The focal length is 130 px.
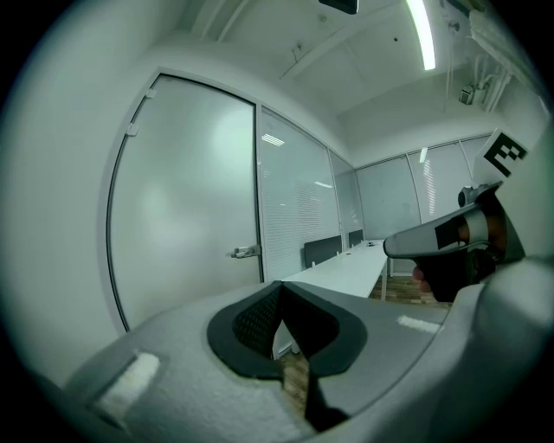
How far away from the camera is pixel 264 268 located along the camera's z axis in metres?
0.838

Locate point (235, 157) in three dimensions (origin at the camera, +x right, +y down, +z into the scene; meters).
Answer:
(-0.299, -0.425, 0.827)

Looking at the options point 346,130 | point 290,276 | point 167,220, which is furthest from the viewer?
point 346,130

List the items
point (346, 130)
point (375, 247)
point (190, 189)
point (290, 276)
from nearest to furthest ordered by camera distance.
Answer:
point (190, 189), point (290, 276), point (375, 247), point (346, 130)

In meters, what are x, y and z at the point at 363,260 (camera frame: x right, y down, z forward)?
(0.830, 0.399, 1.121)

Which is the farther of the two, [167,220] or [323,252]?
[323,252]

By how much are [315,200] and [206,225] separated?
1075 mm

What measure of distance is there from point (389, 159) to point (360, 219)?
4.535ft

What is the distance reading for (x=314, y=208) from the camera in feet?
4.334

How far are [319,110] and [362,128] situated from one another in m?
1.199

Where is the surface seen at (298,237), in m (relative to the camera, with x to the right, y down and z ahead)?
(0.171, 0.156, 1.113)

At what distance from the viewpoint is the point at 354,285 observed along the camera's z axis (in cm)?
66.9

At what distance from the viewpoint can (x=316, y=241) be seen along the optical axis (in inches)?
46.80

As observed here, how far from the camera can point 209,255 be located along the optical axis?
65.6 cm

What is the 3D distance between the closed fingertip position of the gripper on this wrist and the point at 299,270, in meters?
1.053

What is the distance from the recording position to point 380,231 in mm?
2151

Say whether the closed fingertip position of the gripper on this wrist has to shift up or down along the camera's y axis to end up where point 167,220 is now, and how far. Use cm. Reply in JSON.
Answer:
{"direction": "up", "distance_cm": 5.0}

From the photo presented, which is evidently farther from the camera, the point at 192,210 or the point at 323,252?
the point at 323,252

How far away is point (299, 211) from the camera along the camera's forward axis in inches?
45.68

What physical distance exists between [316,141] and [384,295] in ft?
6.780

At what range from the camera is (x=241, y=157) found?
2.833ft

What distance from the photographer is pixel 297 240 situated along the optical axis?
1.100 metres

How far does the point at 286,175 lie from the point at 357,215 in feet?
5.766

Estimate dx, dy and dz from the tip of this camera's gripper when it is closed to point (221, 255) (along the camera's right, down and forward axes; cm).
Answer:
(-33.5, 15.4, 58.7)

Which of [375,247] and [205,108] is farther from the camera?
[375,247]

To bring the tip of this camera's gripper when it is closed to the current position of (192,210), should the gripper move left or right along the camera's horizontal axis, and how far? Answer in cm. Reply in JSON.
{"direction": "left", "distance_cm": 46.7}

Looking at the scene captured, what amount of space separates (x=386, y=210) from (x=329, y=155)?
1559 millimetres
